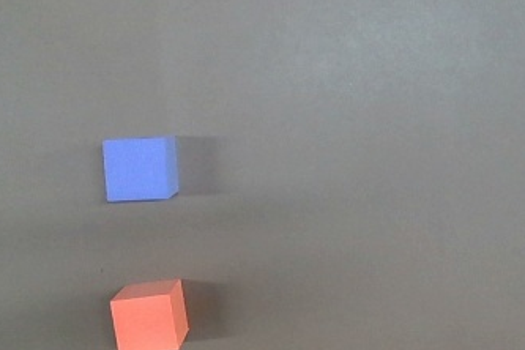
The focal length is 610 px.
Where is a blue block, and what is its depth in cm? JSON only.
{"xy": [141, 166], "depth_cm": 59.4}
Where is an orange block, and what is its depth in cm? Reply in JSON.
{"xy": [147, 309], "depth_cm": 61.9}
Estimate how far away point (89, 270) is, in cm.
67.7
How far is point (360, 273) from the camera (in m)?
0.674
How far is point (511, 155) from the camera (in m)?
0.652
